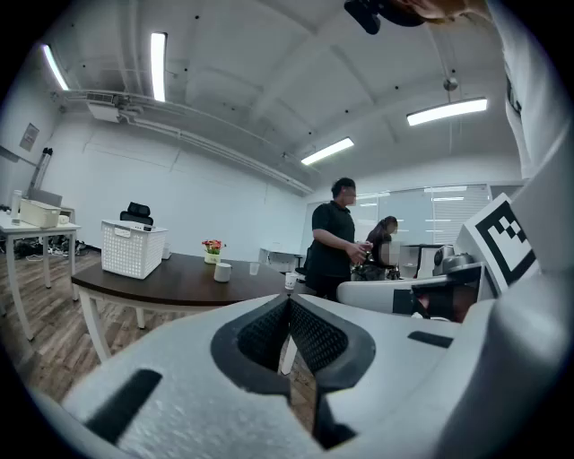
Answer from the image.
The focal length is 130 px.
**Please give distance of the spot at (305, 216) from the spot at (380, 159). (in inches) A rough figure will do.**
I get 102 inches.

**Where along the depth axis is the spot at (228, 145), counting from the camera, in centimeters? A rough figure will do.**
Estimated at 286 centimeters.

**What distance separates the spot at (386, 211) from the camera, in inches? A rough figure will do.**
Looks like 91 inches.

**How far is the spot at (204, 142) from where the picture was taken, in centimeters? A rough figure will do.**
Approximately 224 centimeters.

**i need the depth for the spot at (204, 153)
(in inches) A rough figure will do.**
That's 106 inches.

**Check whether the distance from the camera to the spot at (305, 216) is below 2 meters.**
No

